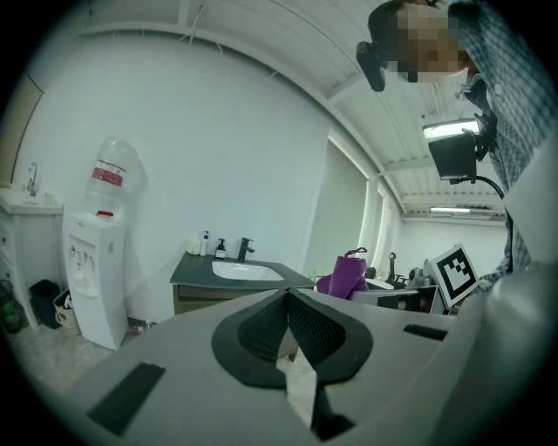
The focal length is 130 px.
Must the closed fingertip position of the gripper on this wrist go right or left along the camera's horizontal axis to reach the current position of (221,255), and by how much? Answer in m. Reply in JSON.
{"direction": "left", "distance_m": 0.451}

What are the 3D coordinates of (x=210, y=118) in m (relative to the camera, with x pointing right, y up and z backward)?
(-0.582, 0.847, -0.822)

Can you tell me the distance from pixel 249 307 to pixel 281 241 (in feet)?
3.787

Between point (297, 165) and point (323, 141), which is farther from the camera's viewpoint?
point (323, 141)

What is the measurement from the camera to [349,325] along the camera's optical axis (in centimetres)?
5.4

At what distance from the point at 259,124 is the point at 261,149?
0.263 meters

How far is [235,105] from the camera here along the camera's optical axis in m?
0.910

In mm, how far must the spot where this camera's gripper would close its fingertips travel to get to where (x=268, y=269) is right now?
944

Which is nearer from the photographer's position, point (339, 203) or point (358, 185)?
point (339, 203)

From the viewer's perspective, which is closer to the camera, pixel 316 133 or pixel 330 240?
pixel 316 133

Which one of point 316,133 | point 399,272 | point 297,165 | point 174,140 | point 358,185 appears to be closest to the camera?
point 174,140

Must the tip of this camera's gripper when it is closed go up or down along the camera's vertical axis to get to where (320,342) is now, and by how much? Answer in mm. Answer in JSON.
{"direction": "down", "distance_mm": 22}

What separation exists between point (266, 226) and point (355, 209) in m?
1.787

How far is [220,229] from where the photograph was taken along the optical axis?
3.076ft

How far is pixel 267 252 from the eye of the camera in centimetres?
115.3

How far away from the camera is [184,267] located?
0.559 meters

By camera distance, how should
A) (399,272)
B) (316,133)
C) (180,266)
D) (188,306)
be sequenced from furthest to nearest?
(399,272)
(316,133)
(180,266)
(188,306)

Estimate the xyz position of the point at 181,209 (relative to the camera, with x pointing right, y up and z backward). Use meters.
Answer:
(-0.706, 0.091, -0.791)

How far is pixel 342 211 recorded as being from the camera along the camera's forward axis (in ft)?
6.357

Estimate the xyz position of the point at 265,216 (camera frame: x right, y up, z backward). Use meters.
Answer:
(-0.147, 0.051, -1.126)

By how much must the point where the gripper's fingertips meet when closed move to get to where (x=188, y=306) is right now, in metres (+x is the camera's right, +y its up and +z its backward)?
(-0.405, -0.303, -0.323)

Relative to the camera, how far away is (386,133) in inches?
63.02

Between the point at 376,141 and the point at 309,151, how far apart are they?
1.621 m

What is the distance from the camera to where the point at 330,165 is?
175.8 cm

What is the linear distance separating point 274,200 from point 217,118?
2.824ft

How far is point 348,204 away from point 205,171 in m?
2.028

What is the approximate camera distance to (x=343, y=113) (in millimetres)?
1558
